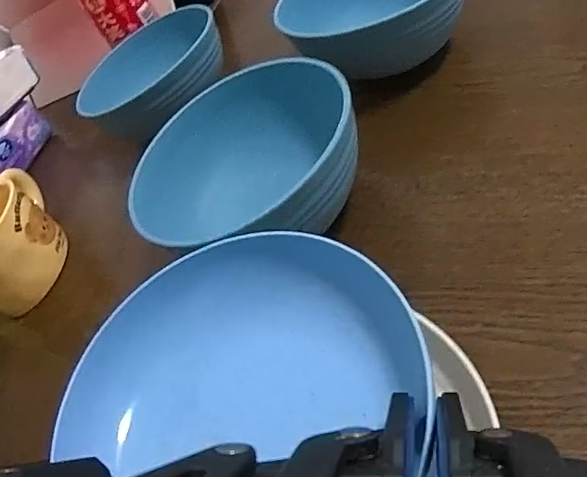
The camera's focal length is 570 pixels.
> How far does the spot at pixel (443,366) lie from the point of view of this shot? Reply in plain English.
Close to 245 mm.
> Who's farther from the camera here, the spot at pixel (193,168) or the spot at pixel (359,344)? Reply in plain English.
I'd go with the spot at pixel (193,168).
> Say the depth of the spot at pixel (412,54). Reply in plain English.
Roughly 386 mm.
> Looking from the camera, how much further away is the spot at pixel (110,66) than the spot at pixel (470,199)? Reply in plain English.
The spot at pixel (110,66) is farther by 222 mm.
